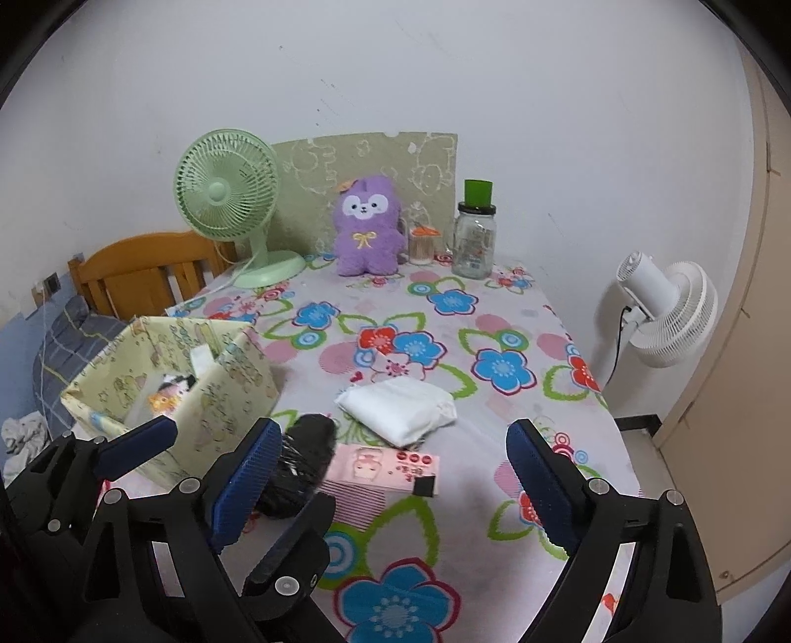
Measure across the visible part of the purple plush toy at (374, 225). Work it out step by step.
True span ≈ 12.2 cm
Opposite edges: (335, 227), (397, 224)
Span in pixels = √((397 - 335)² + (227 - 224)²) = 62 px
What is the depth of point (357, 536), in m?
0.196
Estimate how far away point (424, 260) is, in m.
0.626
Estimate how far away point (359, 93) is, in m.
0.492
